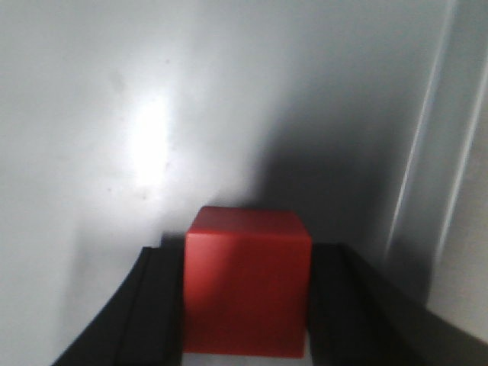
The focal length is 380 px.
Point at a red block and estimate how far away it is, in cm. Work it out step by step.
Pixel: (246, 276)
Endpoints: (184, 278), (308, 285)
Span in pixels = sqrt((308 - 184)^2 + (285 - 278)^2) = 124 px
Real span ≈ 3.5 cm
Distance = focal length * real span / span in pixels = 380 * 3.5 / 124 = 10.7 cm
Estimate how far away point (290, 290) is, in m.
0.107
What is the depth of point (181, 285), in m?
0.106
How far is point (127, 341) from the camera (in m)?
0.080
